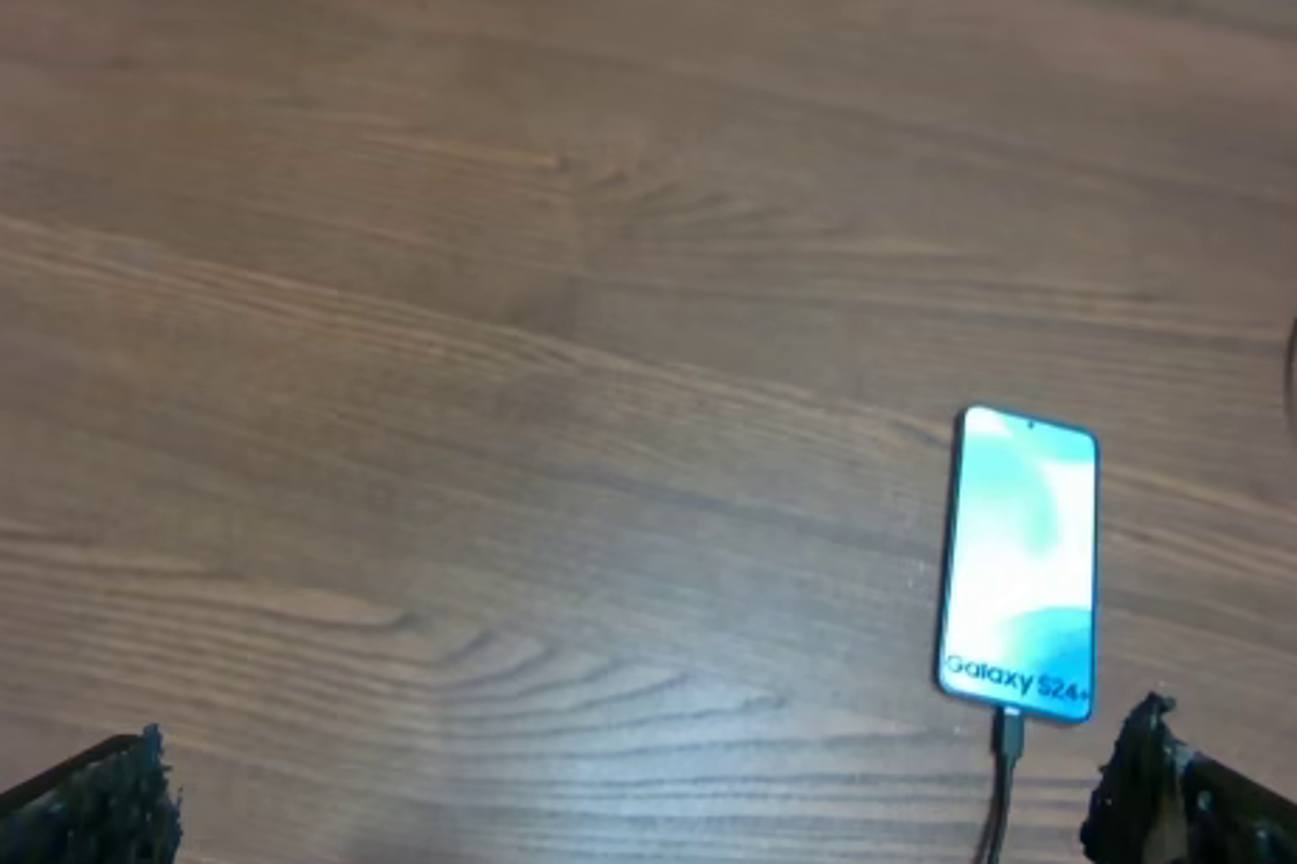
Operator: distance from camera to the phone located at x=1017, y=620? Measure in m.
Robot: 0.448 metres
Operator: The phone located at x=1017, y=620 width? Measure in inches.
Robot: 3.0 inches
